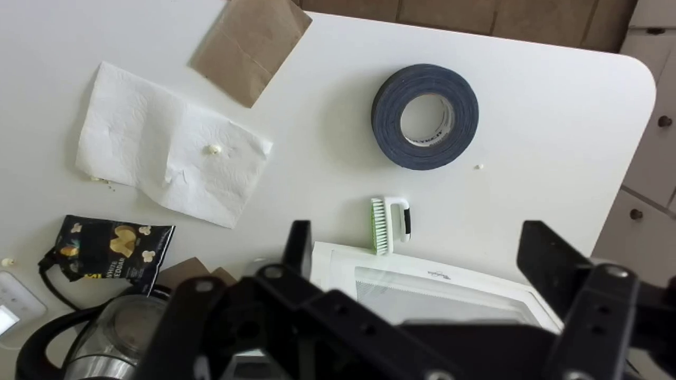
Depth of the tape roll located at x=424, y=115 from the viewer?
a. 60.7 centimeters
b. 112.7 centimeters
a. 60.7 centimeters
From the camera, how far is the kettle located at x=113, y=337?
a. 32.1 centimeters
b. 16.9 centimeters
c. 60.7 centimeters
c. 60.7 centimeters
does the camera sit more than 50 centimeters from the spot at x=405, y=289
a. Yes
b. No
a. Yes
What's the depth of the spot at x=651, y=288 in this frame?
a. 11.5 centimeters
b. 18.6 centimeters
a. 11.5 centimeters
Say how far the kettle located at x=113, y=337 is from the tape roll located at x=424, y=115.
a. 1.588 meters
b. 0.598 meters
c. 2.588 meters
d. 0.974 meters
b. 0.598 meters
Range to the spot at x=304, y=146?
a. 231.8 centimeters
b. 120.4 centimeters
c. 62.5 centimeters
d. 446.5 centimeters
c. 62.5 centimeters
